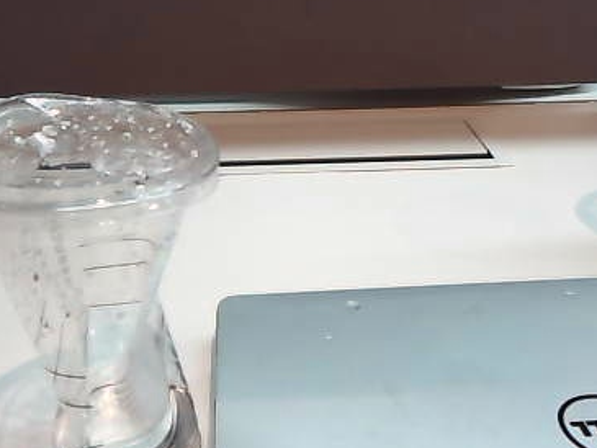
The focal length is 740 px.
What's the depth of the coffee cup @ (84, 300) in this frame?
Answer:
Approximately 24.1 cm
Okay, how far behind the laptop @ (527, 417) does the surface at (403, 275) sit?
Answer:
Approximately 14.2 cm
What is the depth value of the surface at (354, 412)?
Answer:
Approximately 31.9 cm
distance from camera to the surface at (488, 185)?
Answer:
Approximately 57.6 cm
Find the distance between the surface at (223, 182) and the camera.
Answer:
Approximately 58.5 cm
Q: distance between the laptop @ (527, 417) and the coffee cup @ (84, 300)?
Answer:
Approximately 19.2 cm
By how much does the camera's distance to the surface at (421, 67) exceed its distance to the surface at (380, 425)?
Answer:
Approximately 41.2 cm
